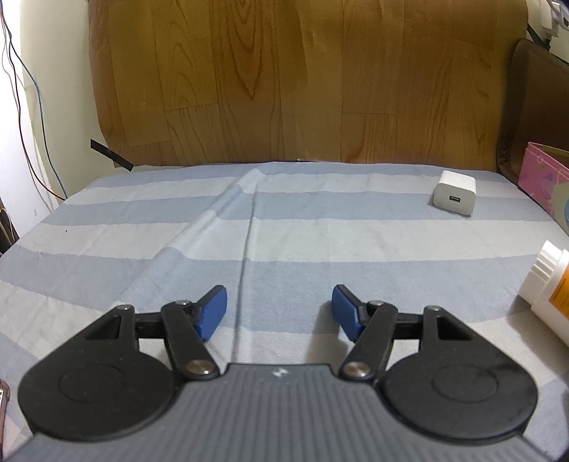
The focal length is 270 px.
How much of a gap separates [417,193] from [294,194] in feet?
0.47

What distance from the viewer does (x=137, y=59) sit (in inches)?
11.90

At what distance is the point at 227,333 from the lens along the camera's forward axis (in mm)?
145

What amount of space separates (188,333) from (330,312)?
10.0 centimetres

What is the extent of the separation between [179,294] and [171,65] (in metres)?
0.33

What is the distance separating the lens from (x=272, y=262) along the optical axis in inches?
7.76

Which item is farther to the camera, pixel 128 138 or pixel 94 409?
pixel 128 138

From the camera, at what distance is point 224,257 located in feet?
0.68

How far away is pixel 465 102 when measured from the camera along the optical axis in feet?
1.00

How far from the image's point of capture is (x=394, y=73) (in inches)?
11.78

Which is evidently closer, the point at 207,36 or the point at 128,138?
the point at 207,36

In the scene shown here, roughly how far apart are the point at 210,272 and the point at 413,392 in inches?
6.56

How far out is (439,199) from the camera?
9.50 inches

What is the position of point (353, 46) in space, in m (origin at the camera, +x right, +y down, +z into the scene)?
(0.101, -0.240, 0.281)

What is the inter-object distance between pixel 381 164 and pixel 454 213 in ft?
0.53

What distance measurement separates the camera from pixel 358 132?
1.187 ft

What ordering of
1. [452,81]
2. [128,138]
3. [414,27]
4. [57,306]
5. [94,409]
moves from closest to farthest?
1. [94,409]
2. [57,306]
3. [414,27]
4. [452,81]
5. [128,138]

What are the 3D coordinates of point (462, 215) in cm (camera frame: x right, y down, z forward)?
(19.2, -1.2, 22.6)

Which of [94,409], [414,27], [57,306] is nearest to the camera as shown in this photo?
[94,409]

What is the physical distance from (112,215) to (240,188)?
169 millimetres

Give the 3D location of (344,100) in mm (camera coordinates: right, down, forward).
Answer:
(94, -178, 333)

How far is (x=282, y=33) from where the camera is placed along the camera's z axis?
0.28 metres
